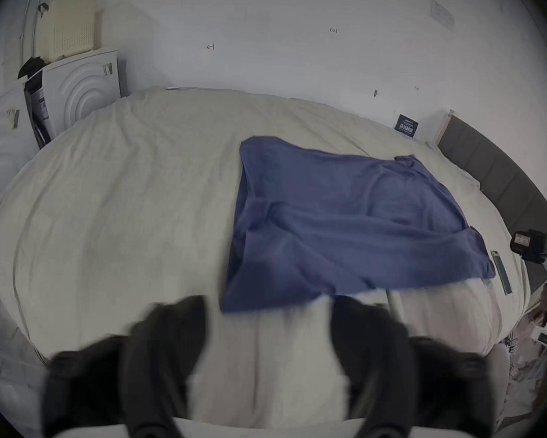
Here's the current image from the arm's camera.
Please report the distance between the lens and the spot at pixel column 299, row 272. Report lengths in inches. 8.1
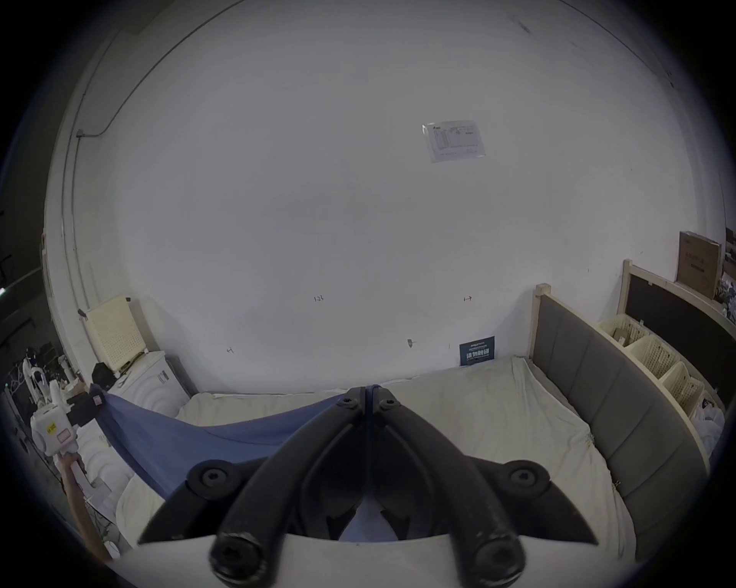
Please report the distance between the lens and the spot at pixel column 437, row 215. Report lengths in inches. 29.7
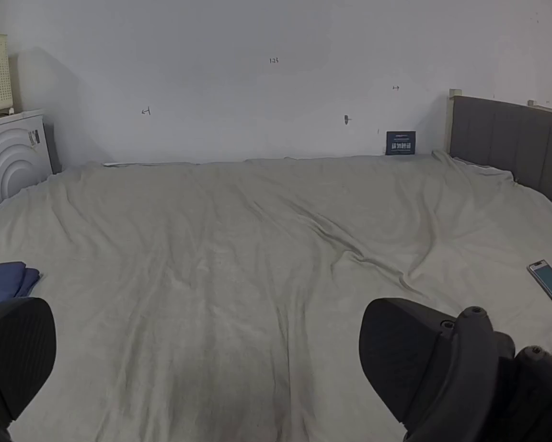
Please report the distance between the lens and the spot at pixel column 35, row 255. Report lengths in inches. 18.4
